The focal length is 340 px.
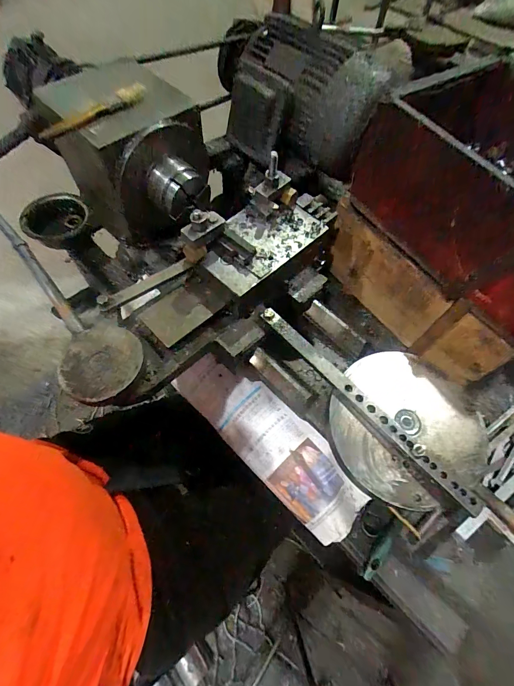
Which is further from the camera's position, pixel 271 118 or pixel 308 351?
pixel 271 118

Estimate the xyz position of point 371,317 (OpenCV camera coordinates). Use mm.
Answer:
(220, -49, 650)

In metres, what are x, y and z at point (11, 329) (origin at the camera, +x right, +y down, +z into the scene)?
(-1.026, -0.057, 1.419)

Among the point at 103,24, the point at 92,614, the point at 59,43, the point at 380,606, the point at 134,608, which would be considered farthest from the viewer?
the point at 380,606

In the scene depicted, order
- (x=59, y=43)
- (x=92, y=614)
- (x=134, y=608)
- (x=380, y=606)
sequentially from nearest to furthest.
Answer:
(x=92, y=614)
(x=134, y=608)
(x=59, y=43)
(x=380, y=606)

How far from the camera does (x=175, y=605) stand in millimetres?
457

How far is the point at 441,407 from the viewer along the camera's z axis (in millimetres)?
428

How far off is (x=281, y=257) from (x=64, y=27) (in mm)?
449

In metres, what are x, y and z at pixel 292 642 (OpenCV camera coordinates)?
(0.102, 0.857, 0.970)

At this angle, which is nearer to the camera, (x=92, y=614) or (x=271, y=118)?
(x=92, y=614)

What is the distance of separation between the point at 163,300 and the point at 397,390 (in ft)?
1.11

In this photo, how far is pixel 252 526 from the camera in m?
0.53

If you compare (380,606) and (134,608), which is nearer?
(134,608)

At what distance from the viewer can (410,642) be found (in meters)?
0.97

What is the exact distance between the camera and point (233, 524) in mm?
529

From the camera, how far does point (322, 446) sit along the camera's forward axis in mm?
497

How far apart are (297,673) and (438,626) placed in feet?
2.46

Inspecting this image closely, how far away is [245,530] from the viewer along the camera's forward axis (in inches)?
20.64

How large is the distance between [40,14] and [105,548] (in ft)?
2.31

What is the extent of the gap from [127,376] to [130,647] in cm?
31.5

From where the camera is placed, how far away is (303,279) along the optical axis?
1.691ft

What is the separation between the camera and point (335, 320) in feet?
1.65

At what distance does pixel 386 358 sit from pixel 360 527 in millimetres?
243
